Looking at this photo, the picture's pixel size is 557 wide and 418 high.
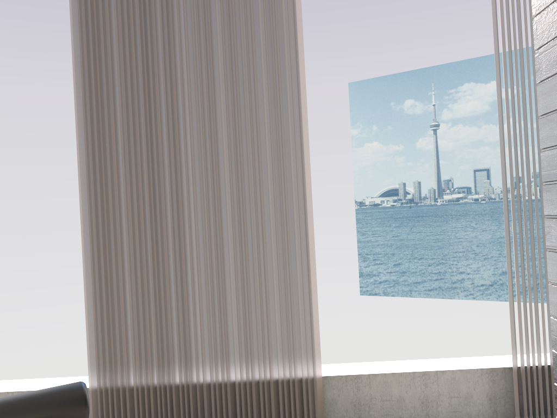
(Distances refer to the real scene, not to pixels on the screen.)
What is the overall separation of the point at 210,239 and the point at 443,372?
51.9 inches

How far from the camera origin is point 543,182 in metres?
1.83

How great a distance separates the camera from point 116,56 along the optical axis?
2359 millimetres

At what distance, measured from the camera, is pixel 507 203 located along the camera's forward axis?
231 cm

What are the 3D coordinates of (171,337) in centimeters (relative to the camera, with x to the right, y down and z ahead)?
(-51, 62, 232)

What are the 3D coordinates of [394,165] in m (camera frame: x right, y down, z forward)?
(7.63, -2.86, 31.85)

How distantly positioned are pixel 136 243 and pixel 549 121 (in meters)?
1.84

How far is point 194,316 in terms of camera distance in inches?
91.2

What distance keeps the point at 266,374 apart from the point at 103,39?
180cm

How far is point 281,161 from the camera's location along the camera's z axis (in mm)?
2333

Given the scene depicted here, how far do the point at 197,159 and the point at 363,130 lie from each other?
31.6m

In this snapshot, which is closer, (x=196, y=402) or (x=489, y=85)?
(x=196, y=402)

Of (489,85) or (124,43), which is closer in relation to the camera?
(124,43)

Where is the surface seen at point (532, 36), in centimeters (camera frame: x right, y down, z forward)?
(121, -82, 230)

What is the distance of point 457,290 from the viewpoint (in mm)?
29947

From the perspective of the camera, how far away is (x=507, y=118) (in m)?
2.30

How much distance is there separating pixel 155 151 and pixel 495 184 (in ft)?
97.4

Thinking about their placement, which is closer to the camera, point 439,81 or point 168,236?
point 168,236

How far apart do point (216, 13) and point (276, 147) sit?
703 mm

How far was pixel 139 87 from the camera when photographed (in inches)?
92.3

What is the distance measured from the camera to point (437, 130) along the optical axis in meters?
30.4
